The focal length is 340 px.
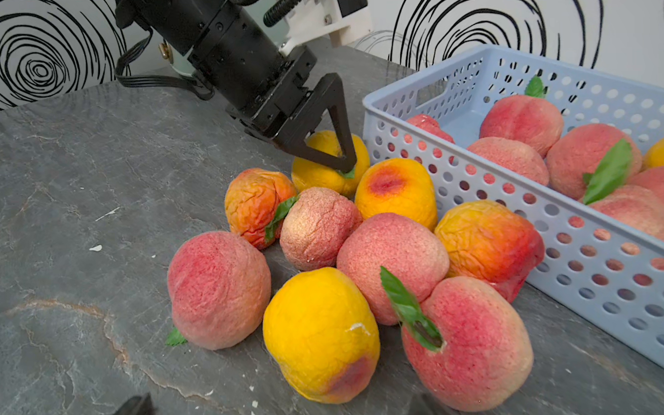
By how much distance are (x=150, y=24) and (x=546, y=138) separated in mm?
376

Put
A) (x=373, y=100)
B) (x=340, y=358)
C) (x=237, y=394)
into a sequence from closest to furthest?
1. (x=340, y=358)
2. (x=237, y=394)
3. (x=373, y=100)

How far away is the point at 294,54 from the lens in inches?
10.34

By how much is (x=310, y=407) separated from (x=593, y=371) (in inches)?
7.58

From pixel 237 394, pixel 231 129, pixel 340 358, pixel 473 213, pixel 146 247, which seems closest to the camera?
pixel 340 358

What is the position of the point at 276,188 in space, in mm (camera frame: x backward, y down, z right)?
(-276, -15, -48)

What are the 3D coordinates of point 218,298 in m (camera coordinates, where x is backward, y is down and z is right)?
(-0.185, 0.049, -0.066)

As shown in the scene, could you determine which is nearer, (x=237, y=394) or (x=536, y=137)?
(x=237, y=394)

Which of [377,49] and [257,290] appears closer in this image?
[257,290]

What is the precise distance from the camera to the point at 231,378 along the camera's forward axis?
0.213 metres

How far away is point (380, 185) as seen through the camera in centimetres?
28.3

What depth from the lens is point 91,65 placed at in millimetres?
560

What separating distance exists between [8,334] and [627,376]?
43.3 centimetres

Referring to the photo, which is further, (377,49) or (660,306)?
(377,49)

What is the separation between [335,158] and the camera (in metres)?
0.294

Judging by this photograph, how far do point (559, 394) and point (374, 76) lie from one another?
1.629 feet

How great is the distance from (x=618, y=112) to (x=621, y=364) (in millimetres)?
278

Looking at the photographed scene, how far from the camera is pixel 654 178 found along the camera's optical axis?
12.19 inches

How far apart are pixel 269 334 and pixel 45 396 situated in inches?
6.12

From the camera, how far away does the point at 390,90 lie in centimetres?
35.9

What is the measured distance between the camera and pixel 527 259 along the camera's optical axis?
9.45 inches

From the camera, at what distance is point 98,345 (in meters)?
0.215

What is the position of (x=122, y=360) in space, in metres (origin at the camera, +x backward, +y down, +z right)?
(-0.210, 0.099, -0.146)
